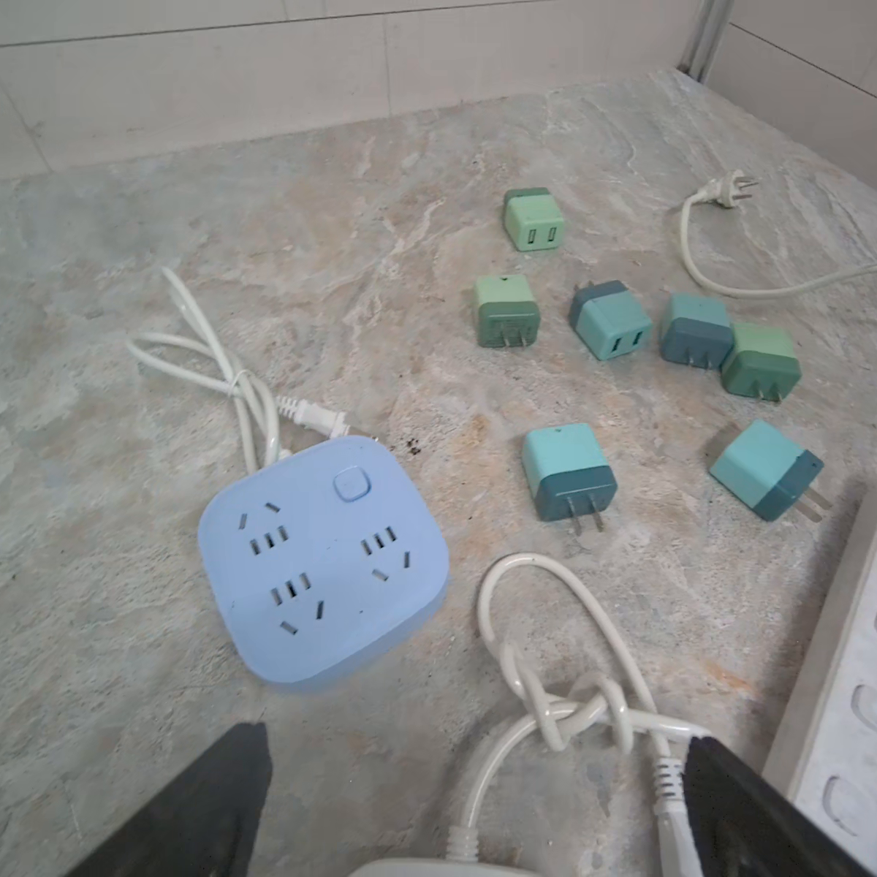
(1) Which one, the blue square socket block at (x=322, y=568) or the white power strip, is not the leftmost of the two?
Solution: the white power strip
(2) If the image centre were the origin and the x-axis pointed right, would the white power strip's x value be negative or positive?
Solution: positive
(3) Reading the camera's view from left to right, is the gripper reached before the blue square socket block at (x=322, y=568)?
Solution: no
